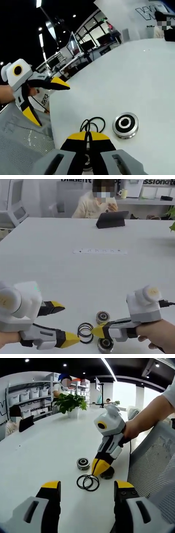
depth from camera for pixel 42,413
Roughly 1.91 m
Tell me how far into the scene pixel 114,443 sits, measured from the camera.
Roughly 0.19 m
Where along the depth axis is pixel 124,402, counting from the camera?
Roughly 3.90 m
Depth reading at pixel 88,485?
Roughly 0.19 m
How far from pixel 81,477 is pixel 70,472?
Roughly 0.04 m
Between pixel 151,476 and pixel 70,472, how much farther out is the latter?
Roughly 0.08 m
